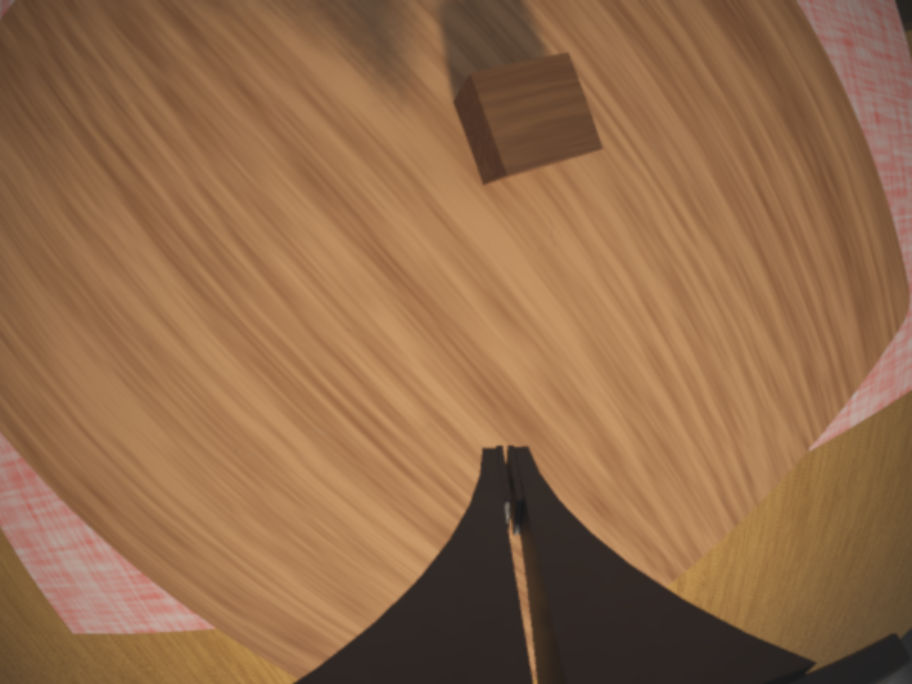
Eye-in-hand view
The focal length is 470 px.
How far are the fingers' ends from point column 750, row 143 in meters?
Something like 0.182 m.
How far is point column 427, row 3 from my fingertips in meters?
My estimate: 0.153 m.
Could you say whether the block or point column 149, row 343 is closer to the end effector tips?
The block is the nearer one.
